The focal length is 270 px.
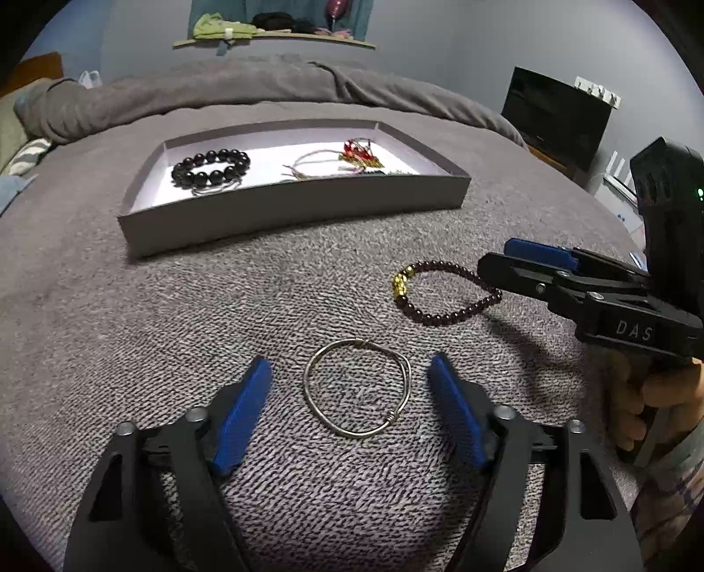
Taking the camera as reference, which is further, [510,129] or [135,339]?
[510,129]

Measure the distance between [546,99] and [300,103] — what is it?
1.47 m

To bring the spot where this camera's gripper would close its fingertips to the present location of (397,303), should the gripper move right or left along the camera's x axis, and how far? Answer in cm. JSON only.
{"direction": "right", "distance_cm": 2.5}

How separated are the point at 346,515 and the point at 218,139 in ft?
1.17

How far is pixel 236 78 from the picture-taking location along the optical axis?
49.1 centimetres

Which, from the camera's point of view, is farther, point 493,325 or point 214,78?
point 214,78

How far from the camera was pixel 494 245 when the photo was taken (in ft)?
0.67

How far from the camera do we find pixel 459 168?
239 mm

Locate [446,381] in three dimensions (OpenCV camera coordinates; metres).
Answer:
(0.036, 0.035, 0.096)

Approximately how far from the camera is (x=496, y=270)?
5.20 inches

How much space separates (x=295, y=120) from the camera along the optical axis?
11.32 inches

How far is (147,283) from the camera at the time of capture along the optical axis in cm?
13.2

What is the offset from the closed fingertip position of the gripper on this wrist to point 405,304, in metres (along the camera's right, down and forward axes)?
(0.029, -0.027, 0.014)

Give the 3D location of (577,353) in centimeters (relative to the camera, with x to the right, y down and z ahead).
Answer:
(14.3, 4.0, 12.5)

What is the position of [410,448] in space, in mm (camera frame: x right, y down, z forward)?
(22, 60, 90)

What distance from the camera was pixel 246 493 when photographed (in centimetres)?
6.8

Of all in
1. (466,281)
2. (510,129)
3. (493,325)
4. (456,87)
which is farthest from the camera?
(456,87)

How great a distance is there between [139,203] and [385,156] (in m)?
0.28

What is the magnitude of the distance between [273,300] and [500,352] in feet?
0.40

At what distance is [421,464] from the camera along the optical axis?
0.08 metres

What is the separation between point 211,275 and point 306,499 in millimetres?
127

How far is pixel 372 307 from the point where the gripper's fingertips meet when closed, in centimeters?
3.1

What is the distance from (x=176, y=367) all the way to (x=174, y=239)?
0.09 m

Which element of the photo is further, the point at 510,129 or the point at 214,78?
the point at 510,129

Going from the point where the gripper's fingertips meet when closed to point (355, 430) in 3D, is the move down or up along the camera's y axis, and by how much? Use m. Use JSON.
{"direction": "down", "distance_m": 0.019}

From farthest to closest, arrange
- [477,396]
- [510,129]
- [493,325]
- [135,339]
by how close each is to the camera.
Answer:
[510,129], [493,325], [135,339], [477,396]

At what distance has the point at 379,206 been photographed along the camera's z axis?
0.20 meters
